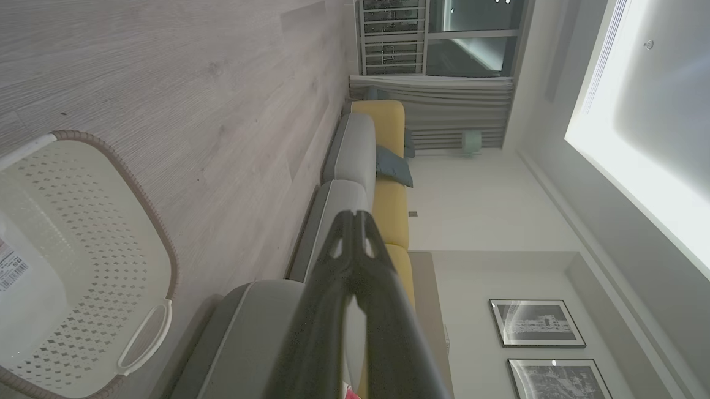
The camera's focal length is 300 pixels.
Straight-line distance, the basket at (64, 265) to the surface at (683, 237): 3.44 m.
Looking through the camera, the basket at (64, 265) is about 0.45 m away.
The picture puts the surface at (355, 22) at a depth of 3.60 m.
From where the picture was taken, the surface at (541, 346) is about 2.46 m away.
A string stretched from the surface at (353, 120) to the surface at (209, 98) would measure 2.16 m.
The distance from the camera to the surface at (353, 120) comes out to 2.90 m.
